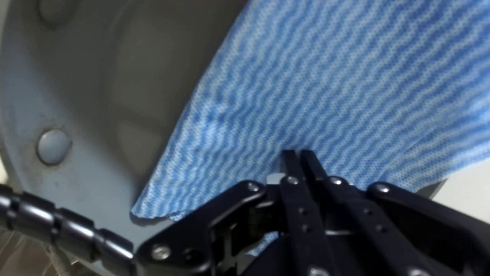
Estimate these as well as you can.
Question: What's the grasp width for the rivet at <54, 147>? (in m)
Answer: 0.015 metres

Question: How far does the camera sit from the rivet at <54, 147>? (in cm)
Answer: 12.0 centimetres

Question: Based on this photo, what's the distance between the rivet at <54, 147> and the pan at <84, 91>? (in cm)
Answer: 2.8 centimetres

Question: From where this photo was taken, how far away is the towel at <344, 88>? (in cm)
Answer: 14.0 centimetres

